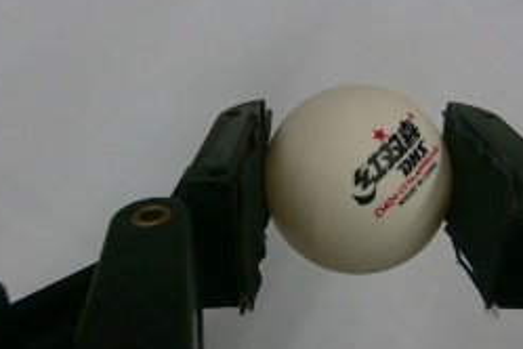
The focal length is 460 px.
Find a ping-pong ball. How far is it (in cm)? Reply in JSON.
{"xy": [358, 156], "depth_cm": 8.1}
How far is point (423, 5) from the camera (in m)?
0.267
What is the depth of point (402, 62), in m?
0.254
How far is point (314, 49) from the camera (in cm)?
25.7
